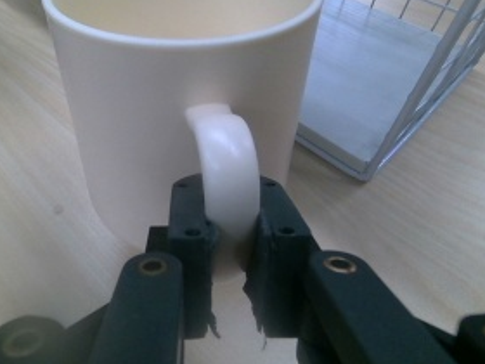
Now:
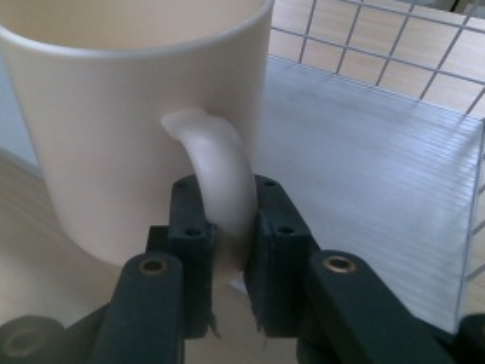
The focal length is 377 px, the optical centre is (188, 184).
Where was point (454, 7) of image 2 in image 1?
out of view
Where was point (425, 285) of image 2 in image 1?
[377, 126]
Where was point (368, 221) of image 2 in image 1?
[354, 90]
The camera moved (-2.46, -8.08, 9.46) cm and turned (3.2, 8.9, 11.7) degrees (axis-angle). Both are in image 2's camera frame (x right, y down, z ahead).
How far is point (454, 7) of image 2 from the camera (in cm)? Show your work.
Same point in image 1: out of view, so can't triangulate
Estimated depth ≈ 115.1 cm
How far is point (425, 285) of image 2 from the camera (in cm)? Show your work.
Same point in image 1: (377, 126)
Lens distortion: small
Without the rotation = (377, 126) rotated by (-3.2, -8.9, -11.7) degrees = (295, 121)
Disparity in y = 121 − 285 = -164 px
Pixels from centre = 121 − 184 = -63 px
Depth = (focal length × move down − pixels from centre × move ahead) / disparity = (377 × (-8.08) − (-63) × 9.46) / (-164) = (-3046.16 − (-595.98)) / (-164) = -2450.18 / (-164) = 14.9 cm
